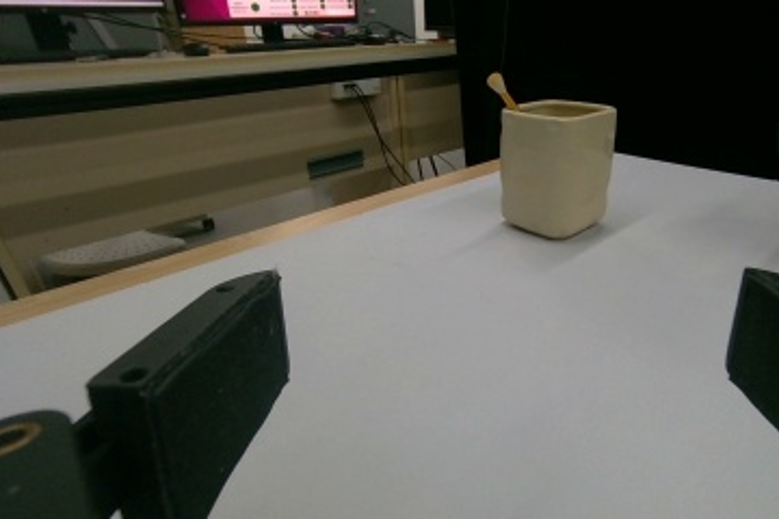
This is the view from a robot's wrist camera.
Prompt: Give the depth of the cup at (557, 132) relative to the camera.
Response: The cup at (557, 132) is at a depth of 37.3 centimeters.

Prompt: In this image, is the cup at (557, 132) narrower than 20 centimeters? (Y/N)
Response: Y

